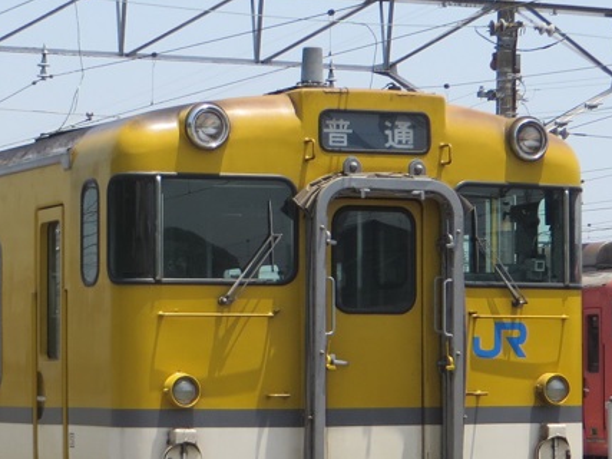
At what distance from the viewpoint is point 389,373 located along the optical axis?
905 cm

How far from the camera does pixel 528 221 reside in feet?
31.4

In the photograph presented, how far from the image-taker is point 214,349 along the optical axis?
867 cm

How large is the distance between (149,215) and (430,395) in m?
1.64

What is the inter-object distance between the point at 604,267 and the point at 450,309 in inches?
660

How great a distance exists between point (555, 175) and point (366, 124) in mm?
1146

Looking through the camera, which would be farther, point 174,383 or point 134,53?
point 134,53

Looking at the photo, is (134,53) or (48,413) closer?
(48,413)

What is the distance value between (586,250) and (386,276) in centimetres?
1720

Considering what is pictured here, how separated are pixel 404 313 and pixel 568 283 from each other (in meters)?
0.99

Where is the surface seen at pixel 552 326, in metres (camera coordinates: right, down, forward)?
(1.22, 0.48, 9.54)

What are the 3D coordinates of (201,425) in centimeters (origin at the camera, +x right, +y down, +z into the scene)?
(-47, 89, 855)

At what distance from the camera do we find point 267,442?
28.5 ft

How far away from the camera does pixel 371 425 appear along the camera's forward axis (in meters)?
8.94

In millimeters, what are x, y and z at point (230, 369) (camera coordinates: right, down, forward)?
(-348, 642, 8684)

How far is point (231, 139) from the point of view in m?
8.88

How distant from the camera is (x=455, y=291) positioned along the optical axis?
9.12 m

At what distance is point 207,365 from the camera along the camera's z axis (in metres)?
8.64

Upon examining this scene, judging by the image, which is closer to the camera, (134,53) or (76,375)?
(76,375)

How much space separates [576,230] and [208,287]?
2113mm

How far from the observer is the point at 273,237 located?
8887mm
